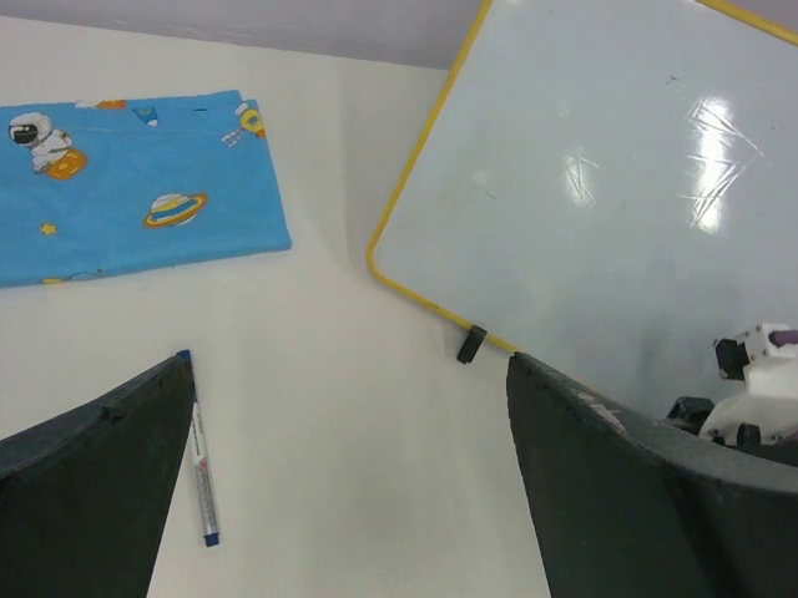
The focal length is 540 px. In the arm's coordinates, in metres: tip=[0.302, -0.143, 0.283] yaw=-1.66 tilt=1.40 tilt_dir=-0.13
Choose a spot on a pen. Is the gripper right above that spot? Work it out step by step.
Pen: at (201, 467)
Going straight down, the gripper lands at: (271, 509)
Gap right in the picture ≈ -0.052 m
Gap up in the picture ≈ 0.028 m
Picture right, in the arm's axes = (cos(yaw), sin(yaw)) = (cos(-1.66), sin(-1.66)) = (-0.089, -0.996)
Picture up, in the arm's axes = (-sin(yaw), cos(yaw)) = (0.996, -0.089)
Move = gap right · picture right + gap up · picture up = -0.052 · (-0.089, -0.996) + 0.028 · (0.996, -0.089) = (0.033, 0.049) m
Goal = tip + move = (0.302, -0.143) + (0.033, 0.049) = (0.335, -0.094) m
Distance to move = √(0.033² + 0.049²) = 0.059 m
Lined up (within 0.02 m)? 0.059 ≥ 0.02, so no
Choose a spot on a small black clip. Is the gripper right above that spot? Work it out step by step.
Small black clip: at (476, 335)
Going straight down, the gripper lands at: (271, 509)
Gap right in the picture ≈ 0.163 m
Gap up in the picture ≈ 0.142 m
Picture right, in the arm's axes = (cos(yaw), sin(yaw)) = (cos(-1.66), sin(-1.66)) = (-0.089, -0.996)
Picture up, in the arm's axes = (-sin(yaw), cos(yaw)) = (0.996, -0.089)
Move = gap right · picture right + gap up · picture up = 0.163 · (-0.089, -0.996) + 0.142 · (0.996, -0.089) = (0.127, -0.175) m
Goal = tip + move = (0.302, -0.143) + (0.127, -0.175) = (0.429, -0.318) m
Distance to move = √(0.127² + (-0.175)²) = 0.216 m
Lined up (within 0.02 m)? 0.216 ≥ 0.02, so no
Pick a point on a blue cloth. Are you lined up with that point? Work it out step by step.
Blue cloth: at (76, 192)
Going straight down, the gripper lands at: (271, 509)
Gap right in the picture ≈ -0.181 m
Gap up in the picture ≈ 0.243 m
Picture right, in the arm's axes = (cos(yaw), sin(yaw)) = (cos(-1.66), sin(-1.66)) = (-0.089, -0.996)
Picture up, in the arm's axes = (-sin(yaw), cos(yaw)) = (0.996, -0.089)
Move = gap right · picture right + gap up · picture up = -0.181 · (-0.089, -0.996) + 0.243 · (0.996, -0.089) = (0.258, 0.159) m
Goal = tip + move = (0.302, -0.143) + (0.258, 0.159) = (0.560, 0.016) m
Distance to move = √(0.258² + 0.159²) = 0.303 m
Lined up (within 0.02 m)? 0.303 ≥ 0.02, so no
